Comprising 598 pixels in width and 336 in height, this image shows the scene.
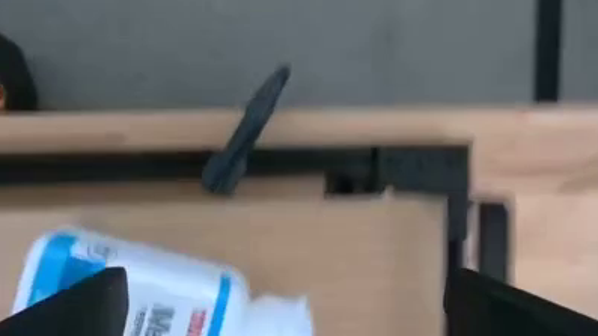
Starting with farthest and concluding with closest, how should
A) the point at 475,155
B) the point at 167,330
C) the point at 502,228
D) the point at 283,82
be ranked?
the point at 475,155 > the point at 283,82 > the point at 502,228 > the point at 167,330

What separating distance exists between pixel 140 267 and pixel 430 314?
0.359 ft

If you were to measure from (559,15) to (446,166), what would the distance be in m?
1.196

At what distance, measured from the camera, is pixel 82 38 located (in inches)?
42.27

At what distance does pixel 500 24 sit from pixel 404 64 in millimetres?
264

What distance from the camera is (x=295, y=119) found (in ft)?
1.025

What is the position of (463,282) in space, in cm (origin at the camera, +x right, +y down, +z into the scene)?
(3.4, 2.4, 10.3)

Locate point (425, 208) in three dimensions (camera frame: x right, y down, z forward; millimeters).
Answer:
(45, 15, 183)

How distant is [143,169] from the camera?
29.2cm

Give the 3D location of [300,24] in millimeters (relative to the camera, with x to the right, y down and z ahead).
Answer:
(0, -333, 1173)

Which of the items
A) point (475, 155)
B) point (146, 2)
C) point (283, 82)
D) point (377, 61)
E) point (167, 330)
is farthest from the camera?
point (377, 61)

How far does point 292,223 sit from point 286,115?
0.487 feet

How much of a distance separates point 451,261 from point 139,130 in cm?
19.7

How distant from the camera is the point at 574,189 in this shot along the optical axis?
14.14 inches

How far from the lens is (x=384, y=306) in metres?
0.181

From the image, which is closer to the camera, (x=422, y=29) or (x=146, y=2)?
(x=146, y=2)

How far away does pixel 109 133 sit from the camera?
0.290 metres

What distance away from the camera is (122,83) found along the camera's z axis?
42.87 inches

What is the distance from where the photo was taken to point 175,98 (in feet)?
3.648

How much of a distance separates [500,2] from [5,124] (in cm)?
125.1

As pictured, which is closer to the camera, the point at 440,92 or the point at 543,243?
the point at 543,243

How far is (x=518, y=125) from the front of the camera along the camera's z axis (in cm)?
35.0
